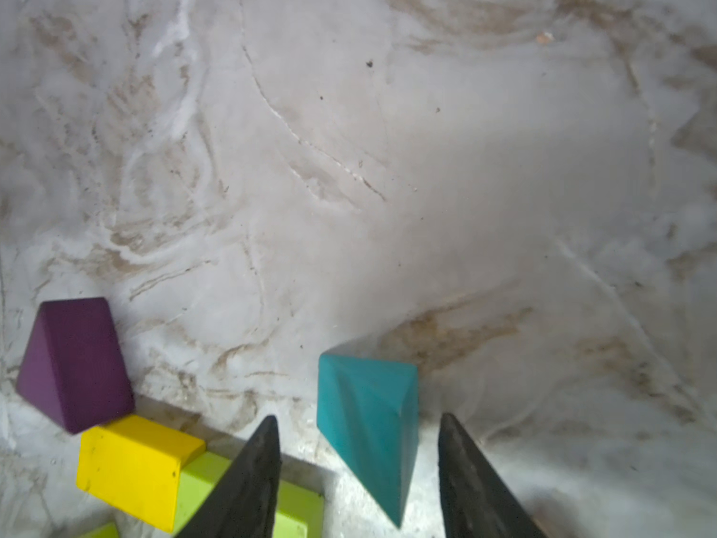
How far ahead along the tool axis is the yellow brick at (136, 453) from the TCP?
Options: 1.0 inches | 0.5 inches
1.0 inches

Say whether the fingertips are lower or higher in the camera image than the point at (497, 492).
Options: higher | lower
higher

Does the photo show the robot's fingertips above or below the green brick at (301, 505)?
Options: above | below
above

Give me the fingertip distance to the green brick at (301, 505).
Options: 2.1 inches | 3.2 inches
2.1 inches

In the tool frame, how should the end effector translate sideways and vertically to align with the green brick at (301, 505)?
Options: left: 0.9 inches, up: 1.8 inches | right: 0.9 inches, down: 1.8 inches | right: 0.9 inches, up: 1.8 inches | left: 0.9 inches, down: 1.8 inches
left: 0.9 inches, down: 1.8 inches

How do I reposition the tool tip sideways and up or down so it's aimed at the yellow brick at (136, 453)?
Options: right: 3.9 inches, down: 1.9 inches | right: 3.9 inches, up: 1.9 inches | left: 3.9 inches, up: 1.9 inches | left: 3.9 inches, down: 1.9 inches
left: 3.9 inches, down: 1.9 inches

